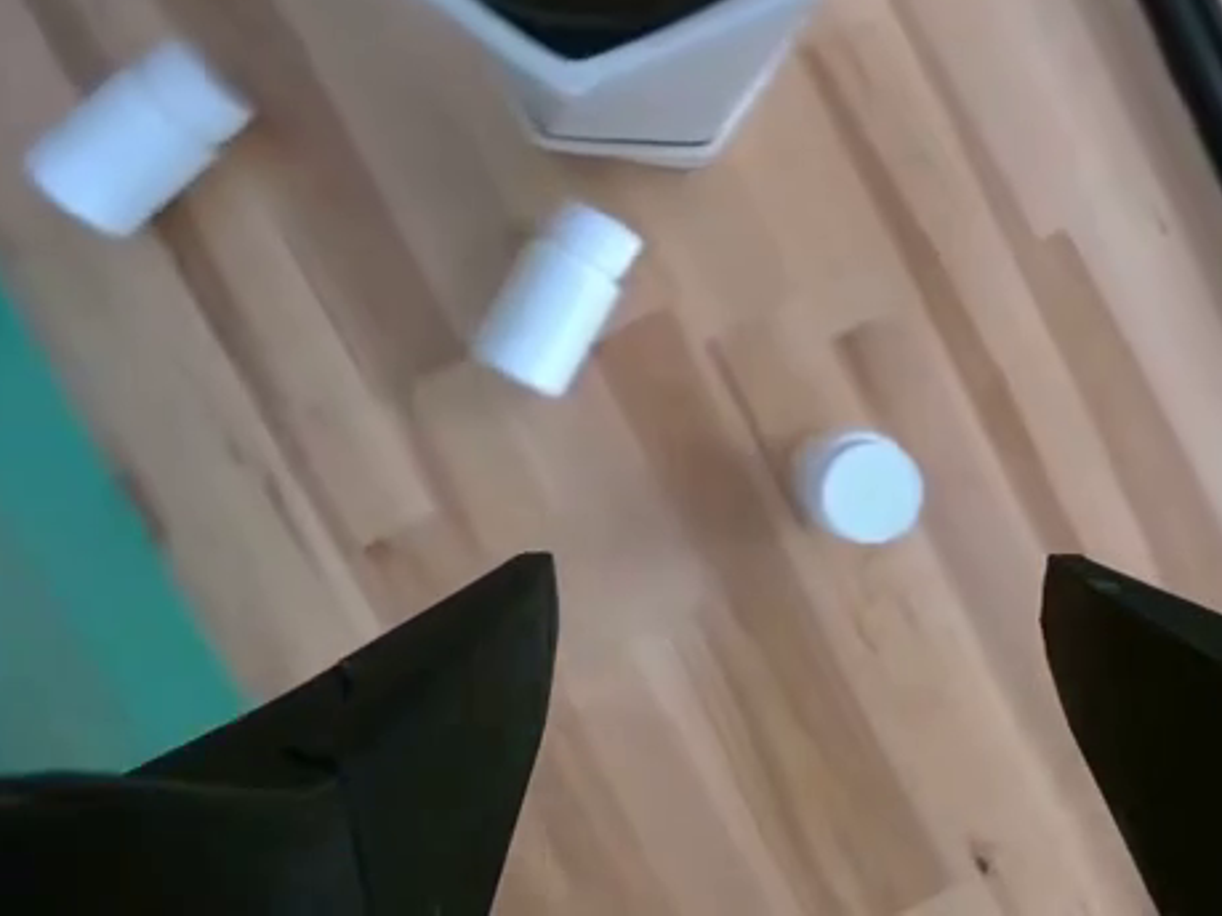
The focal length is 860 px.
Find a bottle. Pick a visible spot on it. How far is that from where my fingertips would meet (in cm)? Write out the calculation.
Where the fingertips would meet: at (815, 585), depth ≈ 10.9 cm
Bottle: at (560, 294), depth ≈ 32.3 cm
Forward = object depth - fingertip depth = 32.3 - 10.9 = 21.4 cm
Right of the fingertips ≈ -7.5 cm
Down from the fingertips ≈ -7.3 cm
Straight-line distance = sqrt(forward^2 + right^2 + down^2) = sqrt(21.4^2 + (-7.5)^2 + (-7.3)^2) = 23.8 cm
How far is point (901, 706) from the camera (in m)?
0.382
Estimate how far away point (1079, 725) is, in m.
0.097
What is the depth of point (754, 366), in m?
0.365
